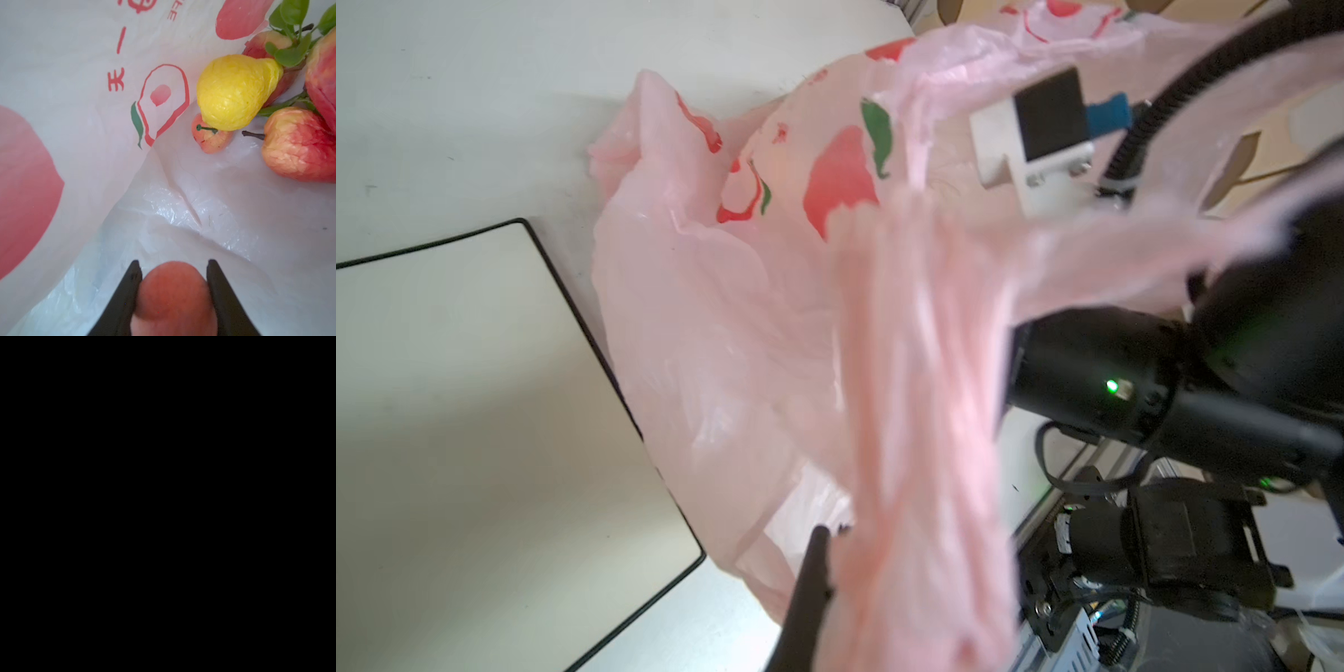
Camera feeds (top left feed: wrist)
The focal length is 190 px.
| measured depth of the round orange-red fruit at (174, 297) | 7.4 centimetres |
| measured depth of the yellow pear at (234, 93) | 13.7 centimetres |
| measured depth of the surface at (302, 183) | 15.8 centimetres |
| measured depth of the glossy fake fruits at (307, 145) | 12.4 centimetres |
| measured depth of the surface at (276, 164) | 14.1 centimetres |
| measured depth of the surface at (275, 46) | 15.3 centimetres |
